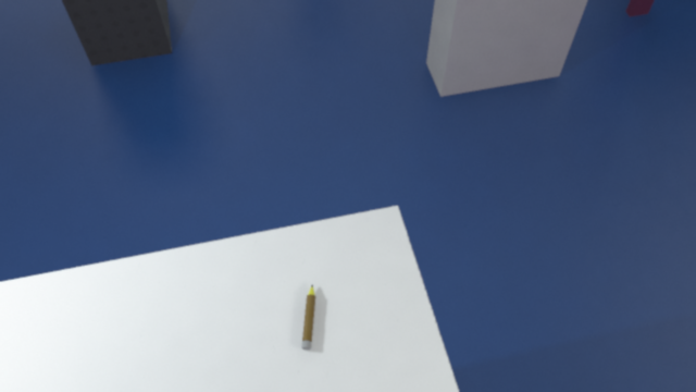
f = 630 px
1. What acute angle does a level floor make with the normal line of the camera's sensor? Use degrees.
around 55°
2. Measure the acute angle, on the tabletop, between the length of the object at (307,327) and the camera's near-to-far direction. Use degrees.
around 3°
